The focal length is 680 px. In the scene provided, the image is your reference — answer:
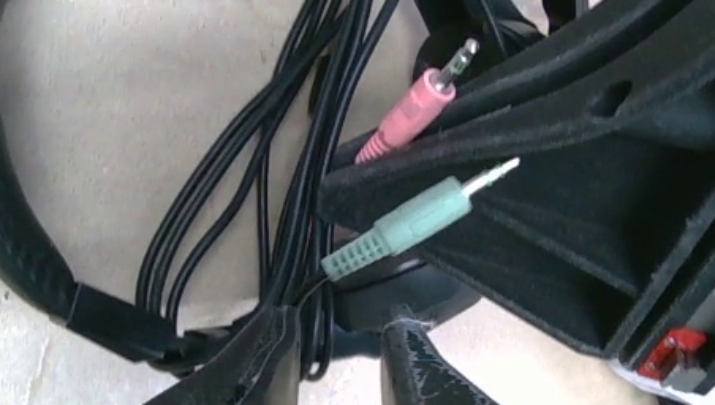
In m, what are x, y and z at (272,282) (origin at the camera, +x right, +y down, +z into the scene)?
(-0.023, 0.022, 0.188)

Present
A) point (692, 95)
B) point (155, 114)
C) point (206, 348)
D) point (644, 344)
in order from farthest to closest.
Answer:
point (155, 114) → point (206, 348) → point (644, 344) → point (692, 95)

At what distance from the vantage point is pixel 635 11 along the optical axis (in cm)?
13.6

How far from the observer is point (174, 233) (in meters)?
0.207

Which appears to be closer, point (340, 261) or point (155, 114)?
point (340, 261)

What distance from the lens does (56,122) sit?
19.0 centimetres

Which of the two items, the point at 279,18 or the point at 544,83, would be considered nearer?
the point at 544,83

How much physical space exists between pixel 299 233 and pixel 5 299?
81 mm

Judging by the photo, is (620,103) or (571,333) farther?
(571,333)

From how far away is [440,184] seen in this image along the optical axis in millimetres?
144

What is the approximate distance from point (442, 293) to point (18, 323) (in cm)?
11.7

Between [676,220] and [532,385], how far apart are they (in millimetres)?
199

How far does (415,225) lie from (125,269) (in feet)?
0.330

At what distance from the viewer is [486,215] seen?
0.478 ft

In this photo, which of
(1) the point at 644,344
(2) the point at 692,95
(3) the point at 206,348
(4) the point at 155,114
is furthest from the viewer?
(4) the point at 155,114

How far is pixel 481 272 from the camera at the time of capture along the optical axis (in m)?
0.155

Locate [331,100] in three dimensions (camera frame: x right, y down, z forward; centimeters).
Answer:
(-0.7, -2.9, 19.7)

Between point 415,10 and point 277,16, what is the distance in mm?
59

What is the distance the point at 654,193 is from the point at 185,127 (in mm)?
138

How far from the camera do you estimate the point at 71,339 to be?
0.639ft

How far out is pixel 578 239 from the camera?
140 mm

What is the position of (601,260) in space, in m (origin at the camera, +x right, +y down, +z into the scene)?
(0.051, 0.012, 0.139)

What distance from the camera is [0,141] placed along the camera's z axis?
0.154 m
